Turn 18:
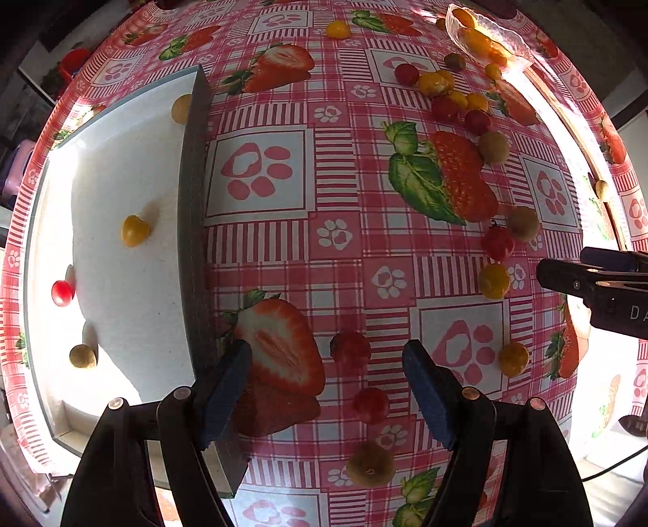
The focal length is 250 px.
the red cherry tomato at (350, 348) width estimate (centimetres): 2
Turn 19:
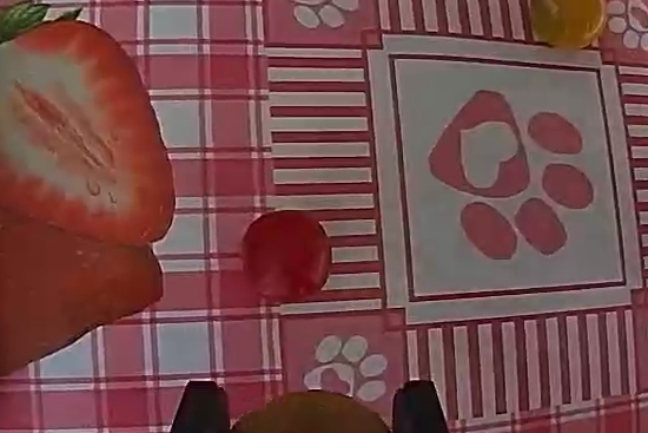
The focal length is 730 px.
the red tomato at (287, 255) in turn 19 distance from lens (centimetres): 16
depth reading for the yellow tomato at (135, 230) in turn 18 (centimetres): 12
